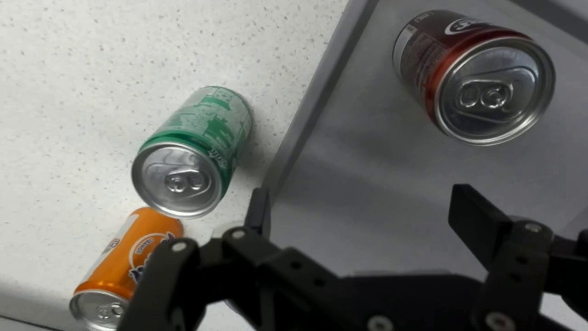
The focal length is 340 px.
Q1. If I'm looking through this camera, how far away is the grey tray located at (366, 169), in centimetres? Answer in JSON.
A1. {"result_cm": 30.5}

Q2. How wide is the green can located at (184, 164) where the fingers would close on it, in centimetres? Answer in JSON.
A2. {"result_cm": 5.1}

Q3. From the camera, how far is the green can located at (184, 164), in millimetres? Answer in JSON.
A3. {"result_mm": 192}

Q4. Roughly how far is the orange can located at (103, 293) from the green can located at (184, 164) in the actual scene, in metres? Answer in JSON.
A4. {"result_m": 0.141}

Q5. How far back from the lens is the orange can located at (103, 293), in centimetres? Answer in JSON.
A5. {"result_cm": 25.3}

